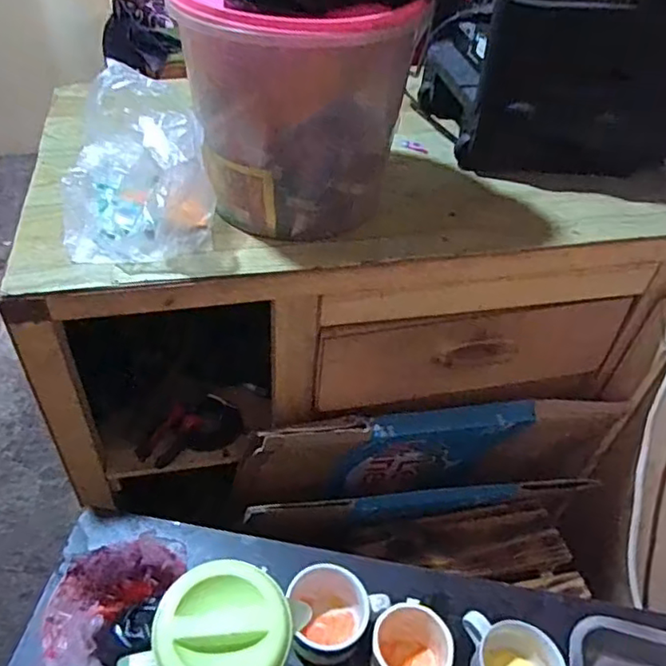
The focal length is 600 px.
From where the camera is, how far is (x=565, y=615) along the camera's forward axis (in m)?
0.716

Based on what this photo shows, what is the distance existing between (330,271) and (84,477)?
45.4 cm

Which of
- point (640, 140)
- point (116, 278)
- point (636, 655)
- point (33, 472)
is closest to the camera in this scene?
point (116, 278)

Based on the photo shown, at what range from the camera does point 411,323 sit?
2.439ft

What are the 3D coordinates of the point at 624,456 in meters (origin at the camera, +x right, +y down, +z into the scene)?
(0.433, 0.184, 0.938)

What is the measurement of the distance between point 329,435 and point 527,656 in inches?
12.26

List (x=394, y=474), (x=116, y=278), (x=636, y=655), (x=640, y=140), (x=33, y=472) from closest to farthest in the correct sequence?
(x=116, y=278)
(x=636, y=655)
(x=640, y=140)
(x=394, y=474)
(x=33, y=472)

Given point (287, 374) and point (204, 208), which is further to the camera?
point (287, 374)

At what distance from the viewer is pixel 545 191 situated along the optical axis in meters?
0.821

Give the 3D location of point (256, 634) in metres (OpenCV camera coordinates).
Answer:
(-0.060, 0.237, 0.473)

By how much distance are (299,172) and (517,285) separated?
285 millimetres

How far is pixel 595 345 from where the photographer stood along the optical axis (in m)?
0.873

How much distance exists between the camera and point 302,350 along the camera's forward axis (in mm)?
735

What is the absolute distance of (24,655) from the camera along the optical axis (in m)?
0.622

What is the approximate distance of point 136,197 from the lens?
69.4 cm

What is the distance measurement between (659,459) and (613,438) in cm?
9.0

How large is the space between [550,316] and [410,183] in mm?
244

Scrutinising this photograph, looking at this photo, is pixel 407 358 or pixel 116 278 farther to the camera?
pixel 407 358

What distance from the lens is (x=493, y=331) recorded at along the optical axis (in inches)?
30.14

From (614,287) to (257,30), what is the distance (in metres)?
0.524

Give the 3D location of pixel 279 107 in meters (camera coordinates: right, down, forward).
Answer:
(-0.055, -0.226, 0.604)

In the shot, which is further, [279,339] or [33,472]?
[33,472]

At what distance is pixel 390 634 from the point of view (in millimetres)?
651
